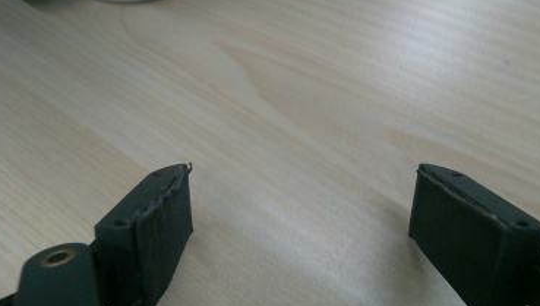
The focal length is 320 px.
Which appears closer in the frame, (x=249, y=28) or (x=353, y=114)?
(x=353, y=114)

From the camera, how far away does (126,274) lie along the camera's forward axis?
65 millimetres

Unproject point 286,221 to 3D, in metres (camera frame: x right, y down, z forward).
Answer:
(0.006, 0.024, 0.110)

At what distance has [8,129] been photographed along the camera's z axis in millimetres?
132

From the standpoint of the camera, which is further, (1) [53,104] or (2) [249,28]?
(2) [249,28]

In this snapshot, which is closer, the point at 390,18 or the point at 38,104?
the point at 38,104

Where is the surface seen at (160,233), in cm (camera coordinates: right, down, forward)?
(-2.6, 1.9, 7.3)

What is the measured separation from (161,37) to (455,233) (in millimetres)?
150

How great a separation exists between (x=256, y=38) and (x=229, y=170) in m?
0.07

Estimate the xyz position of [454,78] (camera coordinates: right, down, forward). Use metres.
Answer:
(0.082, -0.033, 0.141)

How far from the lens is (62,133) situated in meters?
0.13

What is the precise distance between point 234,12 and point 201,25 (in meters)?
0.02

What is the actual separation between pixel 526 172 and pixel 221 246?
4.53 inches

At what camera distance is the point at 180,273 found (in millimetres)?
102

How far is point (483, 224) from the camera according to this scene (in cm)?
6.6

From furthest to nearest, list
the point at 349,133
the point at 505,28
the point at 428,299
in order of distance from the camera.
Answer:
the point at 505,28
the point at 349,133
the point at 428,299

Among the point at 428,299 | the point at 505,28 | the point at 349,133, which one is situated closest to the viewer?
the point at 428,299

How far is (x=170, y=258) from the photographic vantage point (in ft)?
0.26

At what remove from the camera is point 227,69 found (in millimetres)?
147

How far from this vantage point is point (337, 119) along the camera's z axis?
0.431ft

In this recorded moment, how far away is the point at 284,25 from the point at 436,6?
0.08m

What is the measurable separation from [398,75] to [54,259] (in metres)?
0.14

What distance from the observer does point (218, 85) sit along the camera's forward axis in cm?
14.2
